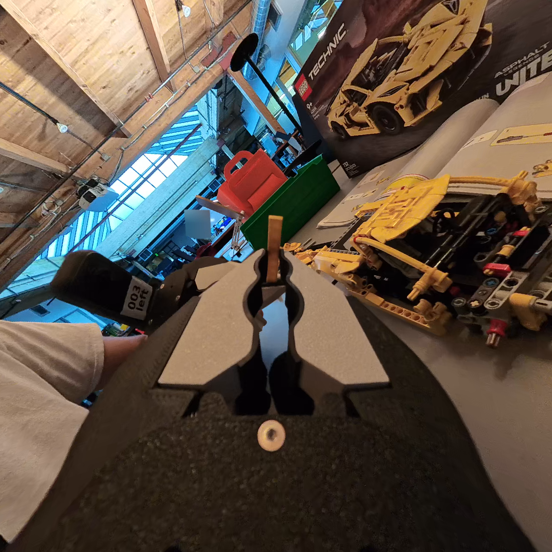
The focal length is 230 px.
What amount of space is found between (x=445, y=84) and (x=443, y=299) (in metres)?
0.39

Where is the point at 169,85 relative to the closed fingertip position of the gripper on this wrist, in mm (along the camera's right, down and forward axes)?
(-1989, -3544, 4175)

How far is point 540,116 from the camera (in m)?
0.22

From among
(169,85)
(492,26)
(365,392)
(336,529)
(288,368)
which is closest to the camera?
(336,529)

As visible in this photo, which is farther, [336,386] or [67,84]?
[67,84]

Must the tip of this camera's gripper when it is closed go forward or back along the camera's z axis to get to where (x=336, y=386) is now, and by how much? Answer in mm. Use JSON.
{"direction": "back", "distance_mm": 89}

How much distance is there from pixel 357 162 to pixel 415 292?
0.51 metres

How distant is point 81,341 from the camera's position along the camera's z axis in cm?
37.7

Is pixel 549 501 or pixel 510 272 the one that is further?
pixel 510 272

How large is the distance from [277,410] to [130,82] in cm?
540.1

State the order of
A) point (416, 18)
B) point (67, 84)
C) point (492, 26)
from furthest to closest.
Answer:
point (67, 84) → point (416, 18) → point (492, 26)

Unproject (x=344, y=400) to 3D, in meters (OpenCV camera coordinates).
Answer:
(0.018, 0.033, 0.061)

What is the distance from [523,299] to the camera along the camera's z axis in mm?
117

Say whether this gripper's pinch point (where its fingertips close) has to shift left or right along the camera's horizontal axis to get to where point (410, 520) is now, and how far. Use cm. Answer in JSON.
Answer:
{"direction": "right", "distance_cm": 2.3}

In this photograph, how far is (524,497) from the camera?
93 mm

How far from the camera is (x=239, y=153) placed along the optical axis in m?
1.10

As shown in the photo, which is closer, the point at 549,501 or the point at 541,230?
the point at 549,501

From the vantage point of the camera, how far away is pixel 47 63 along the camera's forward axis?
2.70m

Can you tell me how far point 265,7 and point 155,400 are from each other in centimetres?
542.5

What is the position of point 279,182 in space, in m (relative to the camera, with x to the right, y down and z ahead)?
(0.015, -0.465, 1.154)

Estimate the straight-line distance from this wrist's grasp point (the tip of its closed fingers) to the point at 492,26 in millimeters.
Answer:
413

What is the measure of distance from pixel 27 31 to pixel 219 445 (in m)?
3.81

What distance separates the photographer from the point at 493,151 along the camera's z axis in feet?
0.74

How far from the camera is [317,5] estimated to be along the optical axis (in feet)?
14.57

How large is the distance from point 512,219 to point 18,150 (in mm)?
4835

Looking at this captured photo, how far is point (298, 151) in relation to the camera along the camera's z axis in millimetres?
3651

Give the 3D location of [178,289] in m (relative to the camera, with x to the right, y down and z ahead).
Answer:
(-0.099, 0.013, 0.234)
